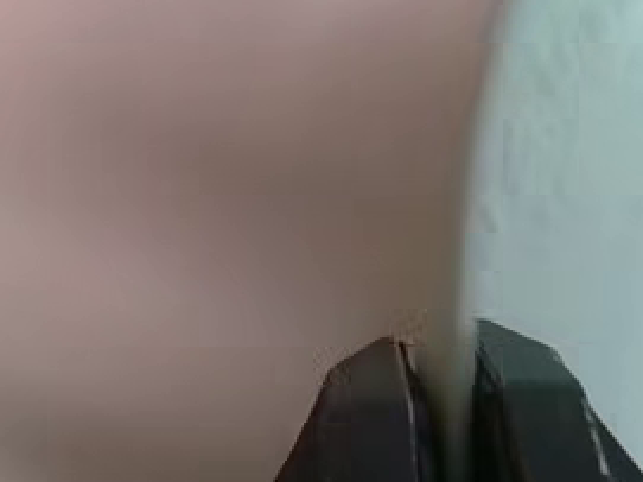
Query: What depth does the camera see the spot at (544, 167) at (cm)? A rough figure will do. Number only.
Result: 12
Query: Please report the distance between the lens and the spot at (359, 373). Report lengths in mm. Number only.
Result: 80
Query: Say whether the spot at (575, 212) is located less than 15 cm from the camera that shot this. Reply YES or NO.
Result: YES.
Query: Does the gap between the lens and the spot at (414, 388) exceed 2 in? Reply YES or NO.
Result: YES.
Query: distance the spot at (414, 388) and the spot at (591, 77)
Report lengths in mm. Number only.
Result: 65
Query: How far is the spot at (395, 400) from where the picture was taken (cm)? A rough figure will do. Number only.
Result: 8
